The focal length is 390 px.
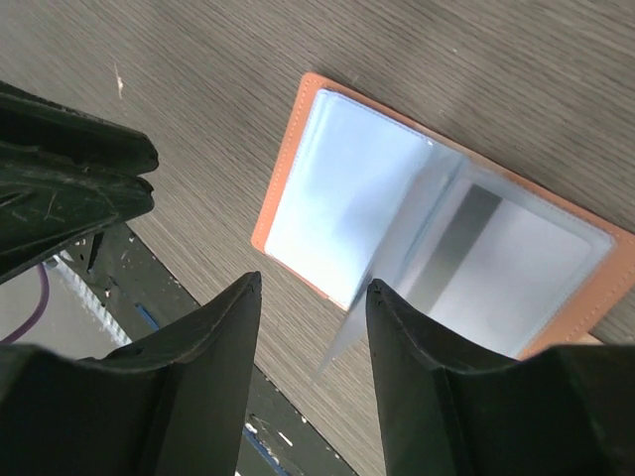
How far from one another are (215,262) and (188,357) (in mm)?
199

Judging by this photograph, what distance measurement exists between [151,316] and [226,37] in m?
0.231

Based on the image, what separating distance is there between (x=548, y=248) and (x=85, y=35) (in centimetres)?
32.3

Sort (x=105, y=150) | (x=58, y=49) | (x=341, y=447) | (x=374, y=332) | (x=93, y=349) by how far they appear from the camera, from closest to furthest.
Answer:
(x=374, y=332)
(x=105, y=150)
(x=341, y=447)
(x=58, y=49)
(x=93, y=349)

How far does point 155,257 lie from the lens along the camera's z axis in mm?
303

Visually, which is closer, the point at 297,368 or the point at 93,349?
the point at 297,368

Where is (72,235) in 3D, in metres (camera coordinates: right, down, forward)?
(-0.088, -0.001, 0.138)

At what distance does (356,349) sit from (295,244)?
69mm

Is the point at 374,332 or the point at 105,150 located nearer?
the point at 374,332

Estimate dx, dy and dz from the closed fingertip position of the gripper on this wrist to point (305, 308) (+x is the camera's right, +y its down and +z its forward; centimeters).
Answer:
(-0.6, 2.5, 8.4)

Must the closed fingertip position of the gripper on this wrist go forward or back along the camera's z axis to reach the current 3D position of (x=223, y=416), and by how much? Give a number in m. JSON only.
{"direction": "back", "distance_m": 0.055}

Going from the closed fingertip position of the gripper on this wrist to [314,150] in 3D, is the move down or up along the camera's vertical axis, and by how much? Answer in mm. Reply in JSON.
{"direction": "up", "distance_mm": 61}

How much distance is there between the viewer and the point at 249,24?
20.0 centimetres

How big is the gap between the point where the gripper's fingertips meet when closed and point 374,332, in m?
0.034

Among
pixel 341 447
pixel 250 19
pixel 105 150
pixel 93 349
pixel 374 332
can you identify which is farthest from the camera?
pixel 93 349

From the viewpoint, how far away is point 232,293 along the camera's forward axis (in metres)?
0.121

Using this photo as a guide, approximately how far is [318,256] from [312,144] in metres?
0.058

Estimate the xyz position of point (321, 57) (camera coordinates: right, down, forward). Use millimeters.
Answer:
(1, -86, 184)

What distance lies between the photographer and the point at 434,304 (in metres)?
0.178

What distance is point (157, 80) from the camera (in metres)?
0.249

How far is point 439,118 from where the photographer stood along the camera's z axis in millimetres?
163

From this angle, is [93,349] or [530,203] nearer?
[530,203]

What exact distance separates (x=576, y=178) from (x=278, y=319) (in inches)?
6.97

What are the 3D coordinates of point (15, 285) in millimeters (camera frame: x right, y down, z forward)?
(-378, 59, 478)

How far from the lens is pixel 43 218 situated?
0.129 meters

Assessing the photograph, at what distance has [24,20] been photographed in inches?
12.39

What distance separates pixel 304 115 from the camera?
0.191 meters
